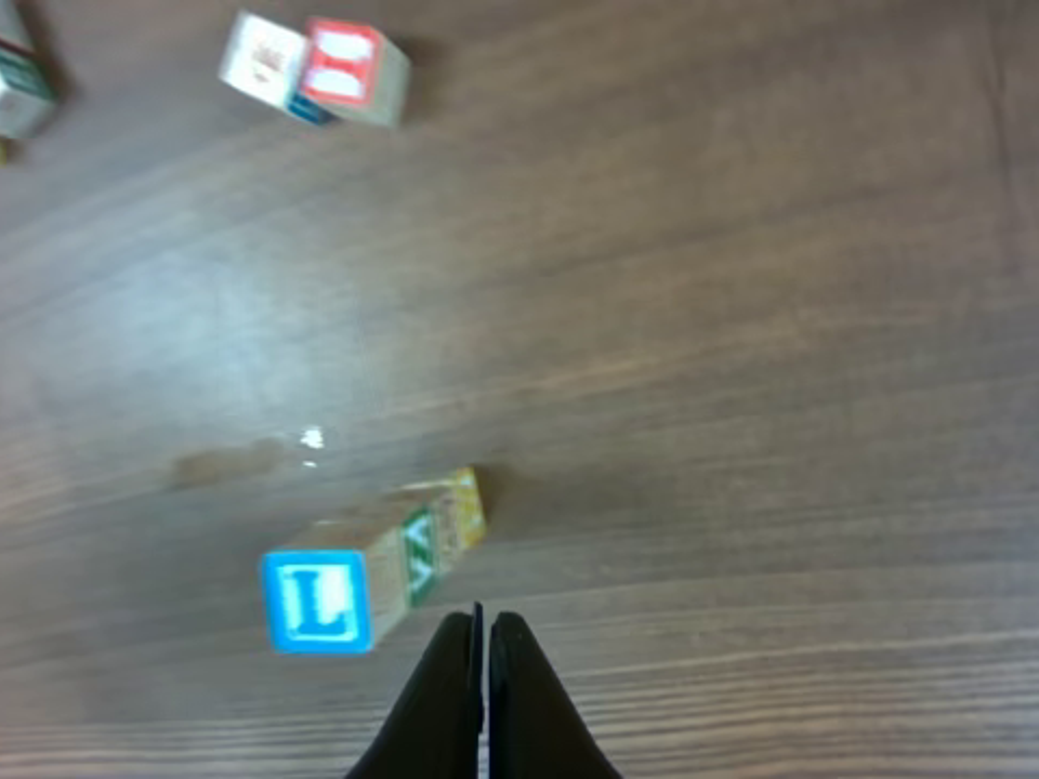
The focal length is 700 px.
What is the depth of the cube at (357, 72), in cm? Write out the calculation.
Actual span ≈ 4.2 cm
Endpoints: (307, 63), (407, 81)
Span in pixels = √((407 − 307)² + (81 − 63)²) = 102 px
Depth = focal length × actual span ÷ span in pixels = 700 × 4.2 ÷ 102 = 28.8 cm
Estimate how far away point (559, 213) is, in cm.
29.3
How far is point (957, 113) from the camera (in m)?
0.25
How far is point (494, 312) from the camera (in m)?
0.30
